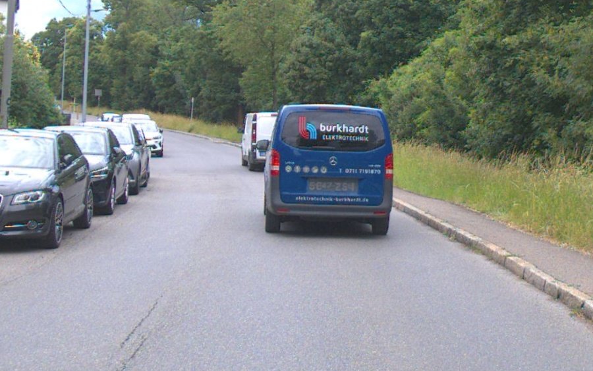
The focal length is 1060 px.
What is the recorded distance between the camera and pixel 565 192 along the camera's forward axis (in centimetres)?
1439

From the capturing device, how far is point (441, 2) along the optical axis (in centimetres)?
5712

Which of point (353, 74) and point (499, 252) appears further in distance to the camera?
point (353, 74)

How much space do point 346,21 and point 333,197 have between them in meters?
48.6

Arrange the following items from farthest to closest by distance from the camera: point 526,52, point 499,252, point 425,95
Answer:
point 425,95, point 526,52, point 499,252

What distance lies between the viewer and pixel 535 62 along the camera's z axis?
82.9ft

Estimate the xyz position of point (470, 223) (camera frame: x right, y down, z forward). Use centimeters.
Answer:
(295, 61, 1785)

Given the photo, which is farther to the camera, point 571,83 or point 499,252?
point 571,83

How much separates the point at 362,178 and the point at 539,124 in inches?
478

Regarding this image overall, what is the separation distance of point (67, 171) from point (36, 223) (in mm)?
1325

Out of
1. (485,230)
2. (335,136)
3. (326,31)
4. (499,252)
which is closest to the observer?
(499,252)

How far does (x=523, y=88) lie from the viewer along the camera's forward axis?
2748cm

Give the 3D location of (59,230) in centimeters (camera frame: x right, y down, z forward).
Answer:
(-296, 54, 1377)

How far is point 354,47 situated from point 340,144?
159ft

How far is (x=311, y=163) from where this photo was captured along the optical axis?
1481 centimetres

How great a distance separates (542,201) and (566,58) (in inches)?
406

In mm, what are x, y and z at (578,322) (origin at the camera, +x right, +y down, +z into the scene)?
(2349, 1091, 8743)

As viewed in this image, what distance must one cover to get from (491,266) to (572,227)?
9.07 feet

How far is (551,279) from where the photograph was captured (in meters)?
10.4

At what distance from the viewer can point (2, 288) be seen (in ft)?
34.6

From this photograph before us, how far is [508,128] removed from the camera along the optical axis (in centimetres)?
2761

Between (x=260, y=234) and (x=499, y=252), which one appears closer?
(x=499, y=252)

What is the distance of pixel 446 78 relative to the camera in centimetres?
3880
